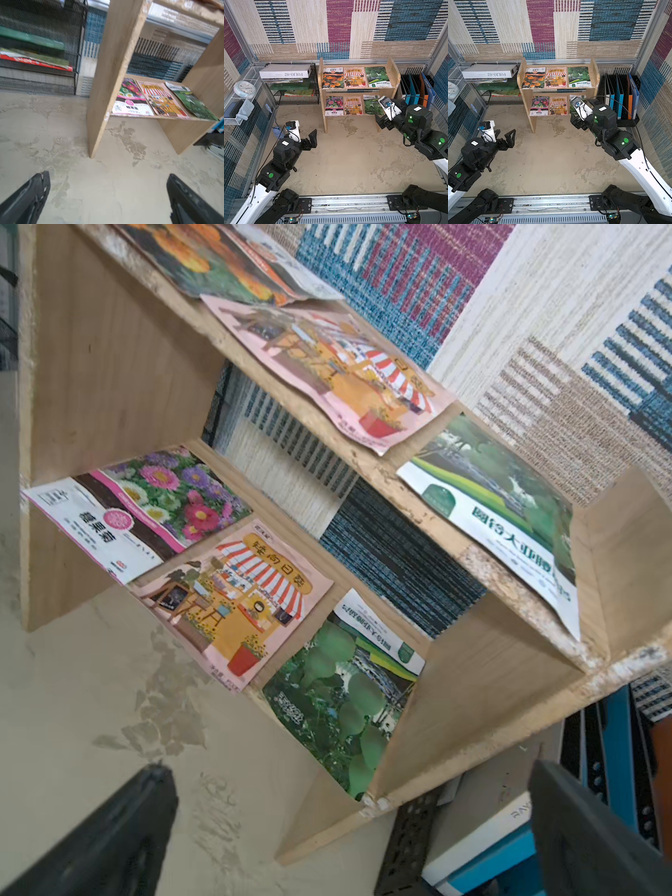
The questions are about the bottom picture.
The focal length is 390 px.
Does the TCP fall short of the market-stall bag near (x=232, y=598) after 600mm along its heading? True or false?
False

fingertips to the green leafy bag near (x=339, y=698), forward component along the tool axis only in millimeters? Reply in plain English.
The green leafy bag near (x=339, y=698) is 206mm ahead.

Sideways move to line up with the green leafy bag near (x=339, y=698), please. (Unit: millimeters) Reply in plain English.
Roughly 14mm to the left.

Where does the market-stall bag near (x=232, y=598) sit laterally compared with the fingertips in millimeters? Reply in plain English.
113mm to the left to line up with the market-stall bag near (x=232, y=598).

